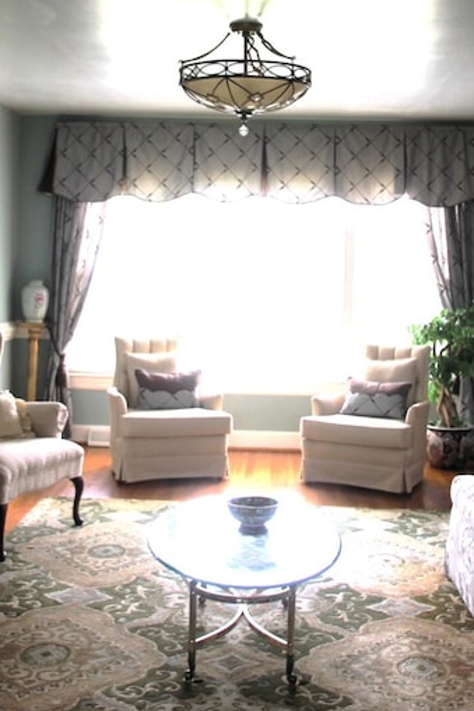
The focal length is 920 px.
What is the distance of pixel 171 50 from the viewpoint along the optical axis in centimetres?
483

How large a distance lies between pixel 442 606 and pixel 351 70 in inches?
117

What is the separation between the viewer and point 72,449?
5268mm

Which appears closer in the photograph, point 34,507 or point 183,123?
point 34,507

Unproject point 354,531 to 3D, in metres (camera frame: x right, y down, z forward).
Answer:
(0.67, 1.00, 5.46)

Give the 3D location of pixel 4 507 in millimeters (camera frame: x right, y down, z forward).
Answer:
(-1161, 750, 4726)

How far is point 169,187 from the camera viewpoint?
7196 millimetres

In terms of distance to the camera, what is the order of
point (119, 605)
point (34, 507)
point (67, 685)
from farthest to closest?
point (34, 507)
point (119, 605)
point (67, 685)

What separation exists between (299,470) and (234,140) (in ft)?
8.49

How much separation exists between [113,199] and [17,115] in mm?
1019

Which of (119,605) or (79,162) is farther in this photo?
(79,162)

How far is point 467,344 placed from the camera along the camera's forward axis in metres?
6.81

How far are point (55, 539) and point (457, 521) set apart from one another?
2.14 meters

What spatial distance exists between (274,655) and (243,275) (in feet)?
13.5

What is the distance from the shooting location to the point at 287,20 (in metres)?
4.12

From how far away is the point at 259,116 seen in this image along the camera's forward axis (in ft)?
23.0

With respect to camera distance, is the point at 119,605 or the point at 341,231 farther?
the point at 341,231

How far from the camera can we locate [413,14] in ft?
12.9

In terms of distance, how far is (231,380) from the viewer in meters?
7.51

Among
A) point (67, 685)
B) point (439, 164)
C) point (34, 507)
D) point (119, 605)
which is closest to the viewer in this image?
point (67, 685)

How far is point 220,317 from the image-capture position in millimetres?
7557

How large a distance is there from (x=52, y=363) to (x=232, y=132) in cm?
235

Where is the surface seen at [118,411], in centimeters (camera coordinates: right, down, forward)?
(-81, 37, 632)
